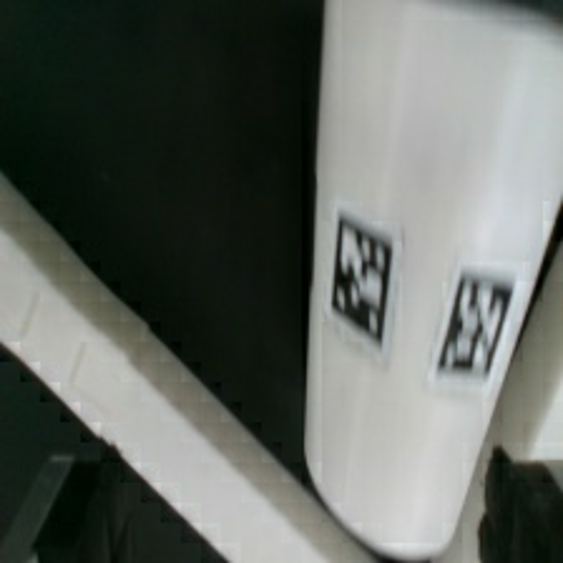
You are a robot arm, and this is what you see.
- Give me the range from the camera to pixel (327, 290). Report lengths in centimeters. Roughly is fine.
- approx. 14 centimeters
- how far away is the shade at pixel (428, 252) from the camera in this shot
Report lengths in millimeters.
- approx. 112 millimeters
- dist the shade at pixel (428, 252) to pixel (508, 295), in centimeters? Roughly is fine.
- approx. 3 centimeters
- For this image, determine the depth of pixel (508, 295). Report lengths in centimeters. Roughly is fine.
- approx. 12 centimeters
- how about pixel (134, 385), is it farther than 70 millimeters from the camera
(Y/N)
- Y
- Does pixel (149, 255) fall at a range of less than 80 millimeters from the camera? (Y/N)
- N
